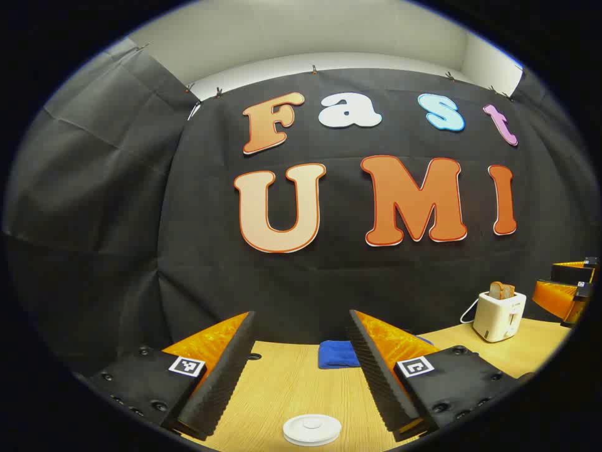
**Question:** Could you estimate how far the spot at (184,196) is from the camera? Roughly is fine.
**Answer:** Roughly 682 mm.

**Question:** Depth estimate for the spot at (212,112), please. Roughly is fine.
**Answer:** Roughly 754 mm.

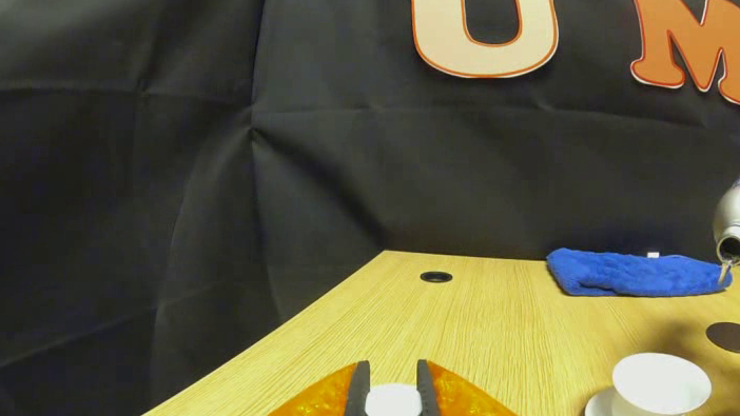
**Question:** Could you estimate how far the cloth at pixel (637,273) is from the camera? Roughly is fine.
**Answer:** Roughly 428 mm.

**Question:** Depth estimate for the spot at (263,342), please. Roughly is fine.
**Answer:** Roughly 325 mm.

